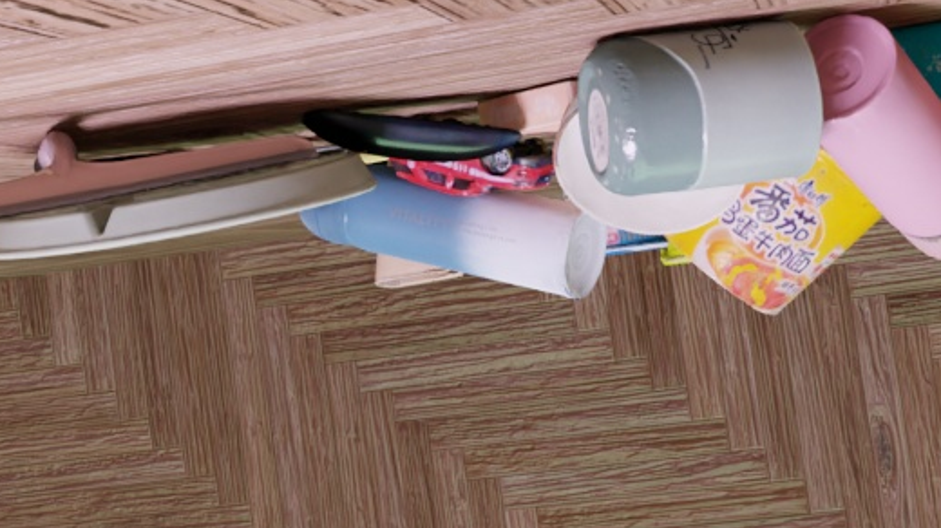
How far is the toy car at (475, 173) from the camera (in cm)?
109.6
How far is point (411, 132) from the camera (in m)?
1.00
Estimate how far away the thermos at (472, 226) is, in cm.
114.3
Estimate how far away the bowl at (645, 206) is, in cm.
98.0
